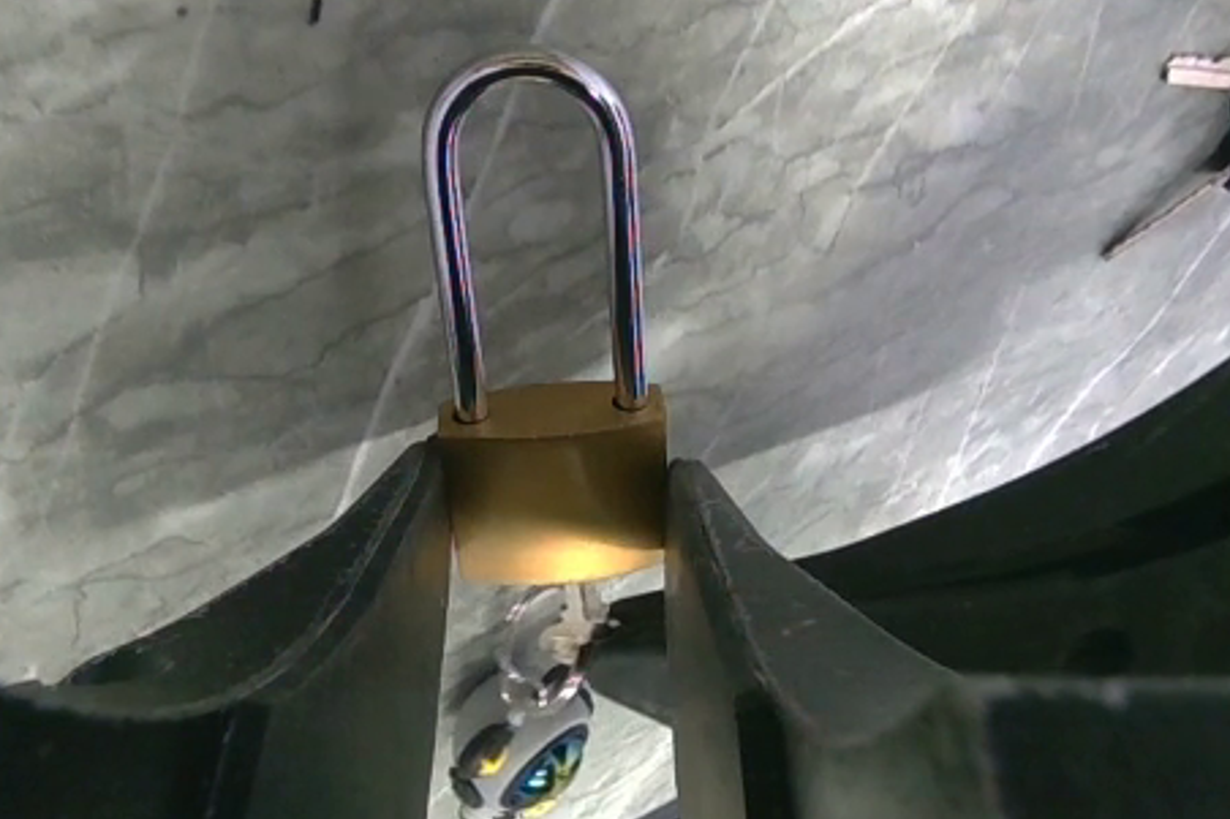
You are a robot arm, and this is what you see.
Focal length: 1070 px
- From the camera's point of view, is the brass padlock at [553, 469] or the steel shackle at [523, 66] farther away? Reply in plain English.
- The brass padlock is farther.
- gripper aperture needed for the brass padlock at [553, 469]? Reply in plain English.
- The brass padlock at [553, 469]: about 0.024m.
